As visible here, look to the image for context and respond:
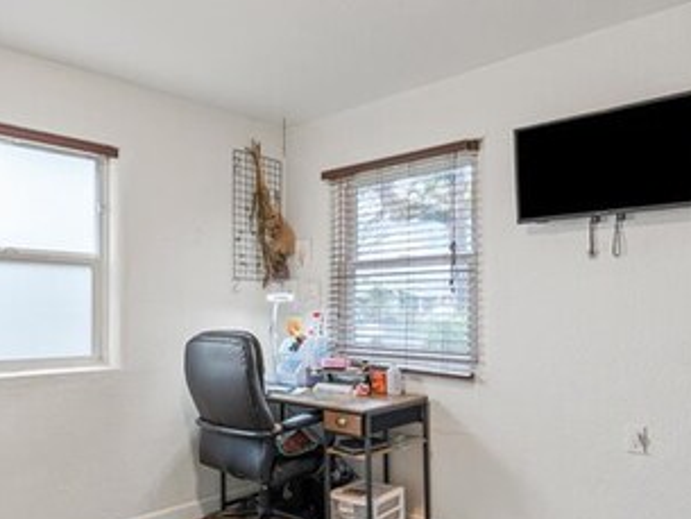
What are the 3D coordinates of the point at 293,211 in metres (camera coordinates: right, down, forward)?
(-0.37, -0.29, 3.97)

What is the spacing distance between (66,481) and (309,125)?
2.54 metres

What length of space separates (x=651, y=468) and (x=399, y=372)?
1.23 metres

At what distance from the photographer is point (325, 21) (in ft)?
8.67

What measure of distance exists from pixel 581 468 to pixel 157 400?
213cm

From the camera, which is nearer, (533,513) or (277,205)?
(533,513)

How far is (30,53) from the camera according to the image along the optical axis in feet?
9.20

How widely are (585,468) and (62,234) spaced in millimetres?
2703

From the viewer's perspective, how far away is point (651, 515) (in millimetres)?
2507

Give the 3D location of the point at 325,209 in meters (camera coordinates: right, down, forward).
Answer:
(-0.15, -0.29, 3.80)

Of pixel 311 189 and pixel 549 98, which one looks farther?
pixel 311 189

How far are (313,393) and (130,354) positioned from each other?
101cm

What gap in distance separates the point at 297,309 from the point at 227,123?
1224mm

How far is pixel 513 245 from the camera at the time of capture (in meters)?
3.03

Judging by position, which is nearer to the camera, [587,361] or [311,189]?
[587,361]

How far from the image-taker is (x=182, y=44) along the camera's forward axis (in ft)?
9.14

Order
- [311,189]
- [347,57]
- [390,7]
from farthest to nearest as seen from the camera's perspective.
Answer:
[311,189] > [347,57] > [390,7]

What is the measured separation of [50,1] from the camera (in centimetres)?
236

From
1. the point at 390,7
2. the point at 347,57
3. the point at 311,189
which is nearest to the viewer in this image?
the point at 390,7

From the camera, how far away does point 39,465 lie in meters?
2.65

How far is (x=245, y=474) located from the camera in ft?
9.21

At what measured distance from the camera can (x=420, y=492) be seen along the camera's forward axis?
127 inches

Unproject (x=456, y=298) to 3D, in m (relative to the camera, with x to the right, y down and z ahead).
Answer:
(0.55, 0.22, 3.20)
